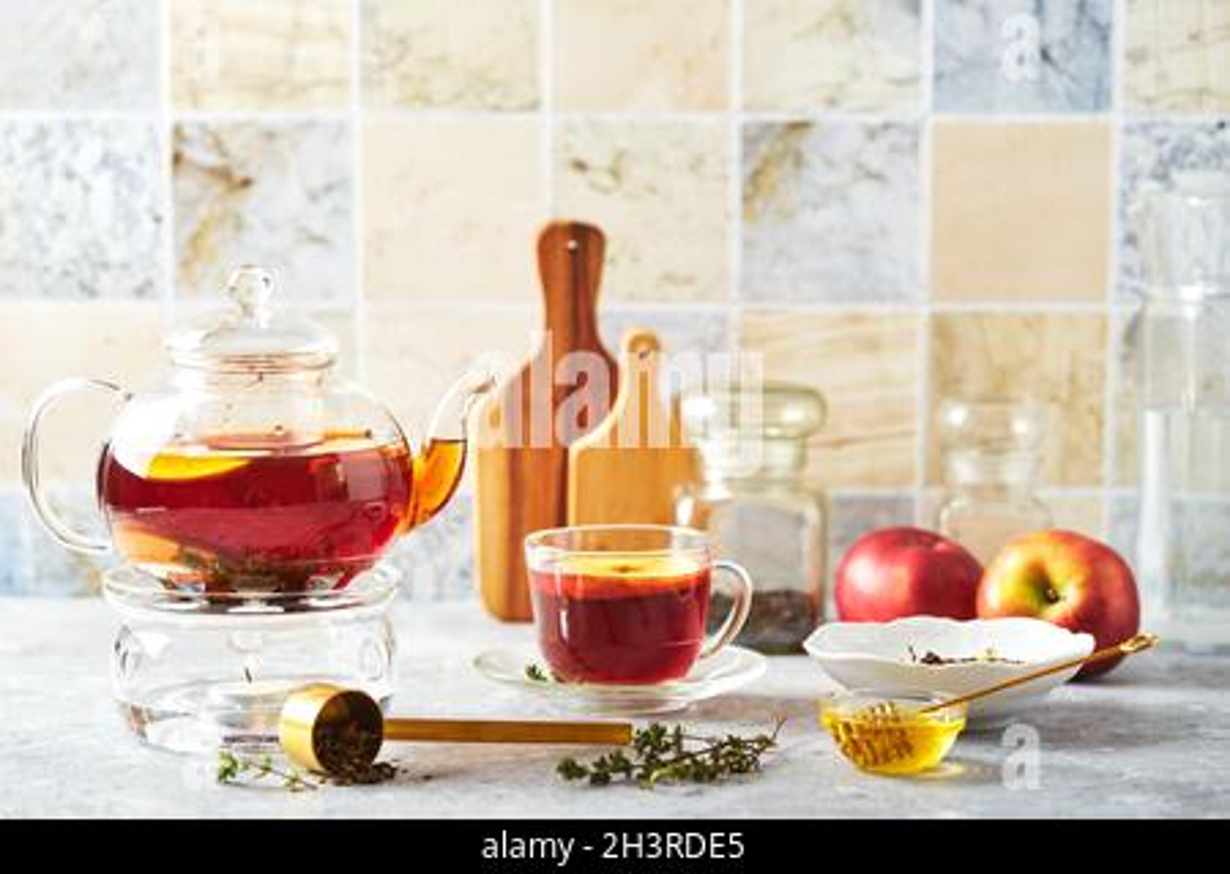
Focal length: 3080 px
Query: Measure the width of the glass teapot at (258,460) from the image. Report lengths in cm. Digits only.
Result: 19.2
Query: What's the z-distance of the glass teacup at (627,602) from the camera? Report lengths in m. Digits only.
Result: 1.388
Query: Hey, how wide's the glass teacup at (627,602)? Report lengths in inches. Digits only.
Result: 3.9
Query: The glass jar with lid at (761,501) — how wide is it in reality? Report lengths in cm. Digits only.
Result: 7.4
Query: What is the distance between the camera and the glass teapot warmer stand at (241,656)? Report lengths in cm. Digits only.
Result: 134.3
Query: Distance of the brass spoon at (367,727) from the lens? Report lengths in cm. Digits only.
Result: 130.6
